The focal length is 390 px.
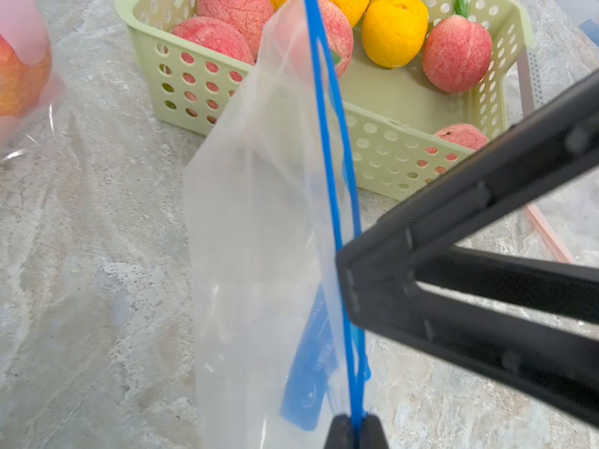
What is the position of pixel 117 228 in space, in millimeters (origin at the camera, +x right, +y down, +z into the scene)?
(-110, 2, 264)

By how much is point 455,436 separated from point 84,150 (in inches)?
11.83

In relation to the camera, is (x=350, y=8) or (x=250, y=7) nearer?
(x=250, y=7)

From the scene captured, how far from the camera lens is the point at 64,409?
0.218m

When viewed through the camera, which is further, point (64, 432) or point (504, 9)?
point (504, 9)

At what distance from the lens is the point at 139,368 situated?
0.231 m

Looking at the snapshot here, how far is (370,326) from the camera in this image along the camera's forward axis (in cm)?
8.3

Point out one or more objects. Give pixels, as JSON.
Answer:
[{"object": "clear zip-top bag", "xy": [255, 229]}]

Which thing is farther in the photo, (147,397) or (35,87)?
(35,87)

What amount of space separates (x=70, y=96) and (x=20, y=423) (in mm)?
198

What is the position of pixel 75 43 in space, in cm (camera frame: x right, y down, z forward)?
(-16.8, -13.1, 32.4)

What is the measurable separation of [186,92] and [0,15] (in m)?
0.094

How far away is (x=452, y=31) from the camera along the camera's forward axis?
1.118 feet

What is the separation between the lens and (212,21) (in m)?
0.282

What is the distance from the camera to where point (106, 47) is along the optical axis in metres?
0.328

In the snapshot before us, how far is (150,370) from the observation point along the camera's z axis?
0.232 meters

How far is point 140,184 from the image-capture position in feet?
0.921

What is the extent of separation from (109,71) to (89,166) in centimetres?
8.3
